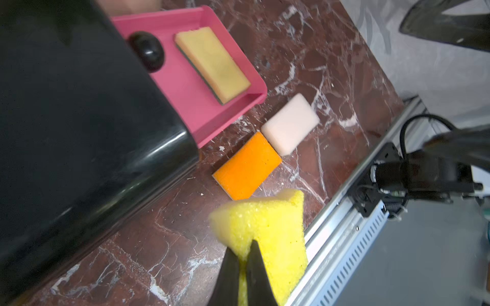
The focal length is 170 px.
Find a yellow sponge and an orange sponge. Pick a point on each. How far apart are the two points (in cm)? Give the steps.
Yellow sponge: at (268, 219), depth: about 10.1 cm
Orange sponge: at (248, 165), depth: about 30.2 cm
Gap across the image: about 1.7 cm
Depth gap = 30.2 - 10.1 = 20.1 cm
Total distance = sqrt(gap across the image^2 + depth gap^2) = sqrt(1.7^2 + 20.1^2) = 20.2 cm
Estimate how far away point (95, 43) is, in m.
0.108
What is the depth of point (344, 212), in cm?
37.5
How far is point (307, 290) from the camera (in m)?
0.321
